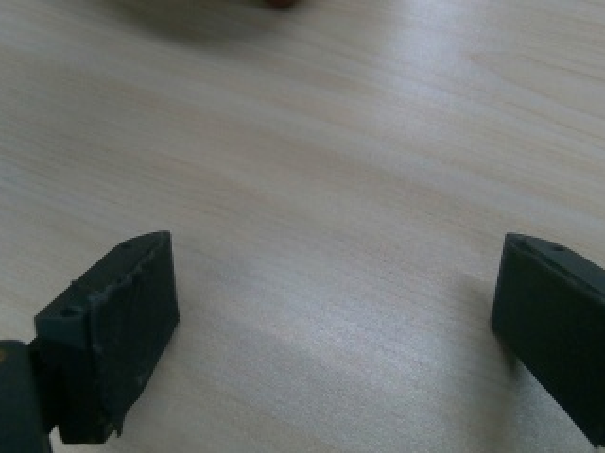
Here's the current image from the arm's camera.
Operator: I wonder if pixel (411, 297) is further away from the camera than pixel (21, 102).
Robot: no
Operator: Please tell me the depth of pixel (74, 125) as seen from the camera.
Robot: 13.1 centimeters
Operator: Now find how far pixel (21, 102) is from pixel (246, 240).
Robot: 9.4 centimeters
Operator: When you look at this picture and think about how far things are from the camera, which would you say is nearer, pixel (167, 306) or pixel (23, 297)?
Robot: pixel (167, 306)
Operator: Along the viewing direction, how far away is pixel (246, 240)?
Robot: 11.2 centimeters
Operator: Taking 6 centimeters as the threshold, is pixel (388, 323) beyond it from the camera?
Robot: yes
